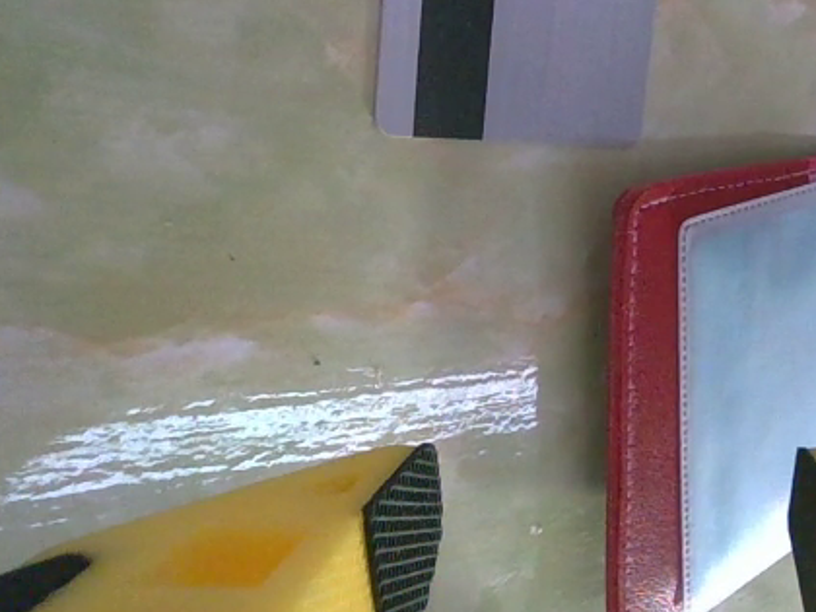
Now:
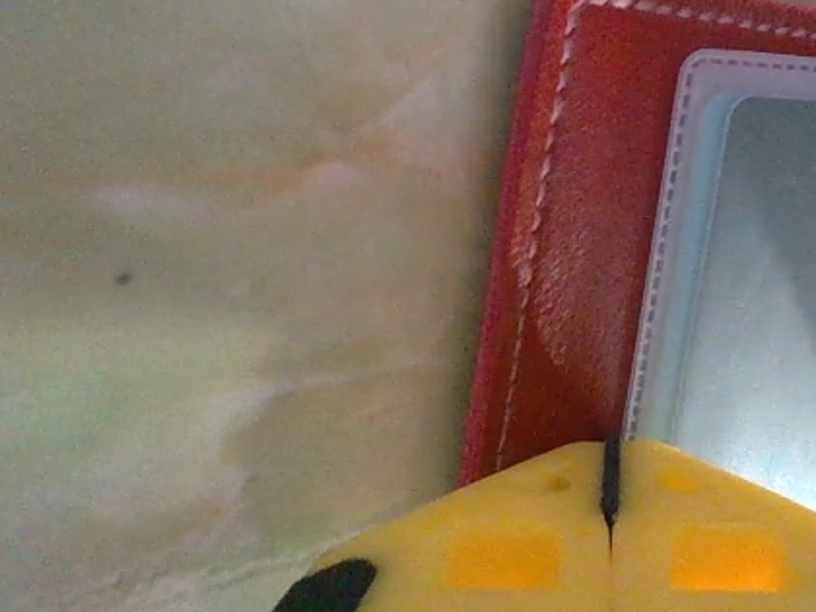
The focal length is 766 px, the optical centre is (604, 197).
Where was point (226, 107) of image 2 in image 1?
[374, 274]
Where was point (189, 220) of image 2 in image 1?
[351, 333]
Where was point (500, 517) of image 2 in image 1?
moved
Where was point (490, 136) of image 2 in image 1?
[504, 286]
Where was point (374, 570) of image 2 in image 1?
on the gripper
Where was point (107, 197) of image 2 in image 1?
[316, 320]
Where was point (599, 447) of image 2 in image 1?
on the gripper
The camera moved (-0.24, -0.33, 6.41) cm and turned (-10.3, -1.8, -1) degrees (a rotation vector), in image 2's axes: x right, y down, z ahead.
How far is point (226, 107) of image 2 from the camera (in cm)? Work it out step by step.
In image 1: (374, 274)
Lens distortion: small
Without the rotation = (374, 274) rotated by (10.3, 1.8, 1) degrees = (400, 132)
Disparity in x = 400 - 226 = 174 px
Pixels from centre = 400 - 604 = -204 px
Depth = (focal length * move right - pixels from centre * move ahead) / disparity = (766 * (-0.24) - (-204) * 6.41) / 174 = (-183.84 - (-1307.64)) / 174 = 1123.8 / 174 = 6.5 cm
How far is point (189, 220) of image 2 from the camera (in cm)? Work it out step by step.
In image 1: (351, 333)
Lens distortion: small
Without the rotation = (351, 333) rotated by (10.3, 1.8, 1) degrees = (380, 189)
Disparity in x = 380 - 189 = 191 px
Pixels from centre = 380 - 604 = -224 px
Depth = (focal length * move right - pixels from centre * move ahead) / disparity = (766 * (-0.24) - (-224) * 6.41) / 191 = (-183.84 - (-1435.84)) / 191 = 1252 / 191 = 6.6 cm
